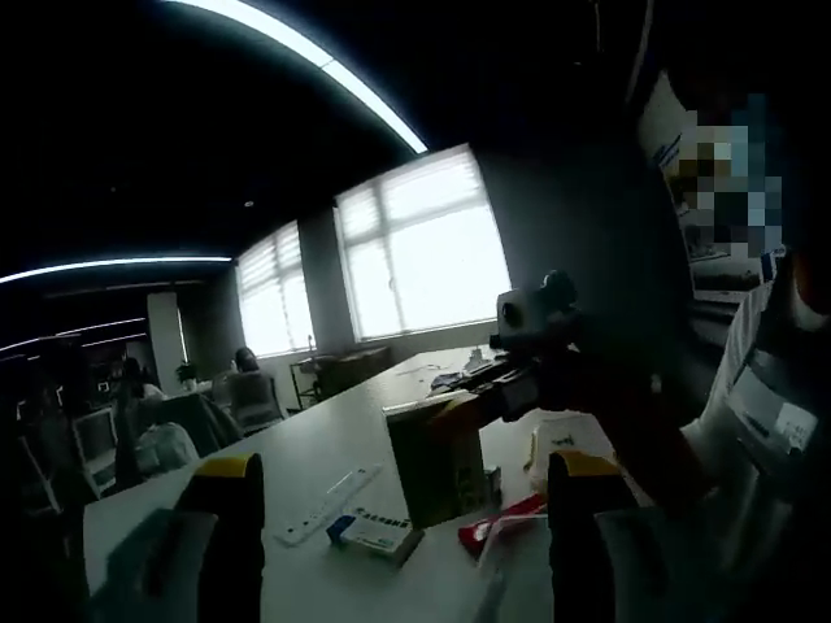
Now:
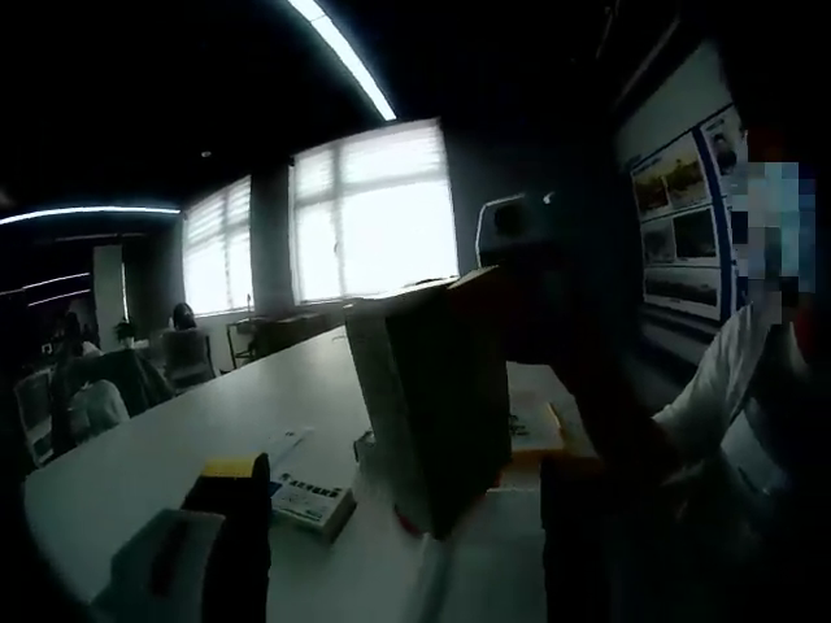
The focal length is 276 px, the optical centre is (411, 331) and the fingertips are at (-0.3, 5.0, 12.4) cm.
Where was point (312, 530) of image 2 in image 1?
[384, 556]
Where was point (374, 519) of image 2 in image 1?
[439, 546]
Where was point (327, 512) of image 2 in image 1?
[398, 540]
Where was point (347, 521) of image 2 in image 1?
[415, 547]
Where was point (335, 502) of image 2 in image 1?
[405, 532]
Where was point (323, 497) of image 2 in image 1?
[395, 528]
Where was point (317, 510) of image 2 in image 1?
[388, 539]
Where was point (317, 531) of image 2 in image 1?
[388, 557]
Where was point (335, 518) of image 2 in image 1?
[405, 545]
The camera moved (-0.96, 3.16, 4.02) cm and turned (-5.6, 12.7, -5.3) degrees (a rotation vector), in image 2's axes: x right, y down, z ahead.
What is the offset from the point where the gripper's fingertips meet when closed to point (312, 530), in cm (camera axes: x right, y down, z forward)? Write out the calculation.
Same point in image 1: (384, 556)
Lens distortion: too large to triangulate
Depth by eye ≈ 25.2 cm
Right of the camera ≈ -11.9 cm
Down from the camera ≈ 23.9 cm
From the fingertips = (right, down, depth) - fingertips = (-11.9, 23.9, 25.2) - (-0.3, 5.0, 12.4) = (-11.6, 18.9, 12.8) cm
If I closed now, would that point be between the fingertips? no
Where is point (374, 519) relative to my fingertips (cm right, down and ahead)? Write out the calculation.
Same point in image 1: (439, 546)
Lens distortion: too large to triangulate
Depth by eye ≈ 29.0 cm
Right of the camera ≈ -4.6 cm
Down from the camera ≈ 24.0 cm
From the fingertips = (right, down, depth) - fingertips = (-4.6, 24.0, 29.0) - (-0.3, 5.0, 12.4) = (-4.3, 19.0, 16.6) cm
If I closed now, would that point be between the fingertips? no
